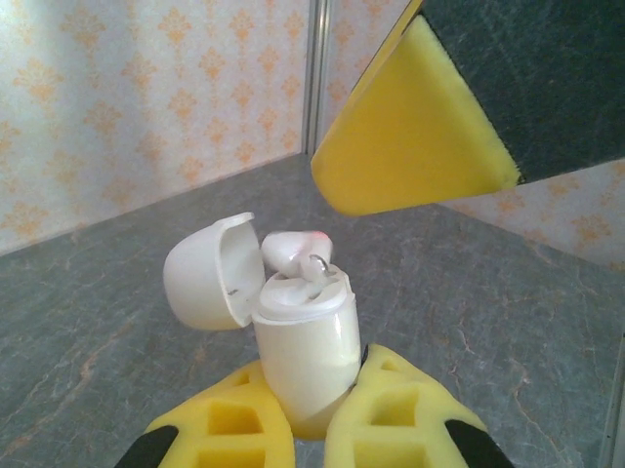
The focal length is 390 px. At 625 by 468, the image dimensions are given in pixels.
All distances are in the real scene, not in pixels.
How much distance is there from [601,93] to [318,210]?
653 mm

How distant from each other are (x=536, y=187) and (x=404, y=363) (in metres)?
0.74

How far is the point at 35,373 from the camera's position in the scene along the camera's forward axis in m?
0.38

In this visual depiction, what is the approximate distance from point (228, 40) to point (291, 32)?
0.17 metres

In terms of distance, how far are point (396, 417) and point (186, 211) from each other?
65.6 centimetres

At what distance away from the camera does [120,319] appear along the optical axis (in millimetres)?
454

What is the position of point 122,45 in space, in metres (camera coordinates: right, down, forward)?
(-0.277, -0.284, 0.569)

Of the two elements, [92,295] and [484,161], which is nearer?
[484,161]

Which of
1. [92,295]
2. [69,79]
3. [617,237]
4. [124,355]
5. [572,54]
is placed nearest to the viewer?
[572,54]

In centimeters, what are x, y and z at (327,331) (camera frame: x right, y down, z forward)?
(0.4, 1.7, 6.9)

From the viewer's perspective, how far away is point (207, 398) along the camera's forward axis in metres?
0.07

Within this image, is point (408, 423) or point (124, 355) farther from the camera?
point (124, 355)

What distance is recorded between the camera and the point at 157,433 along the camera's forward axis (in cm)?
6.0

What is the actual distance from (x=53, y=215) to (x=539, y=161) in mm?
676

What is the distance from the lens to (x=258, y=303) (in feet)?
0.25

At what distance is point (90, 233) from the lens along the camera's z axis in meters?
0.60

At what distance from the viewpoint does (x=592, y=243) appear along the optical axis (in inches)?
26.28

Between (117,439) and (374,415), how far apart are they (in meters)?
0.36

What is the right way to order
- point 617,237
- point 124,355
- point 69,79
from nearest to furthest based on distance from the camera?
point 124,355, point 69,79, point 617,237

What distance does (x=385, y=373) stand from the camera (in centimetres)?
7.5

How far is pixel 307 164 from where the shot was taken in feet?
2.96

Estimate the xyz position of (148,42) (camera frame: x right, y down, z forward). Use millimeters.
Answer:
(-248, -302, 596)
